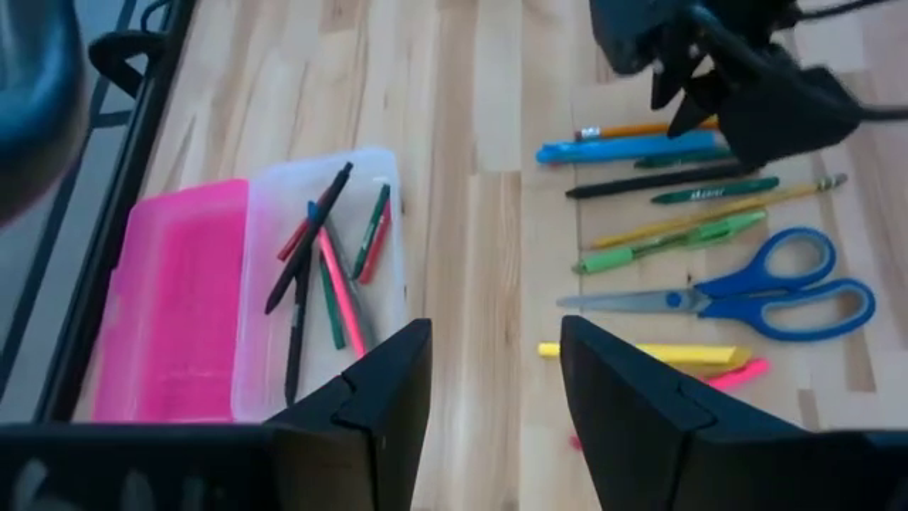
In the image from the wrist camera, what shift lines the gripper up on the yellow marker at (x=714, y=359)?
0.159 m right, 0.110 m down
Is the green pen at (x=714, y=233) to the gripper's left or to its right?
Right
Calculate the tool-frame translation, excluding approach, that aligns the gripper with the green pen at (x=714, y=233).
0.174 m right, 0.039 m down
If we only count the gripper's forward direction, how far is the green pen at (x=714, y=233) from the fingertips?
0.219 m
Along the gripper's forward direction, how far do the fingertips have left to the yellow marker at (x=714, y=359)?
0.166 m
